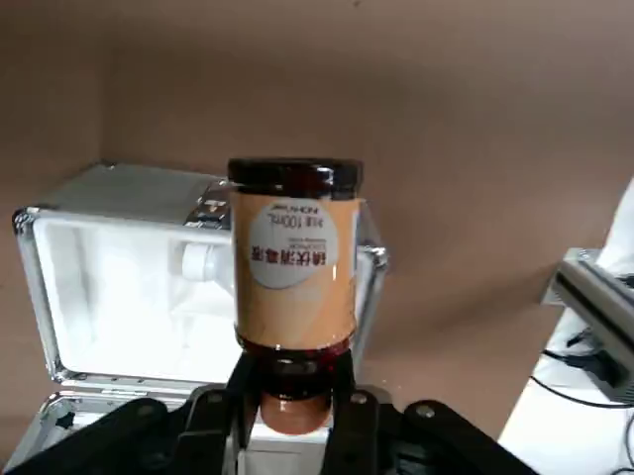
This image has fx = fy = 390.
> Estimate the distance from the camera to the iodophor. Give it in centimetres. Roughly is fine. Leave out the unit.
11
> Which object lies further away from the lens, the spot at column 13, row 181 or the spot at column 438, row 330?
spot at column 438, row 330
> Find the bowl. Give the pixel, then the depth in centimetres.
Not in this picture
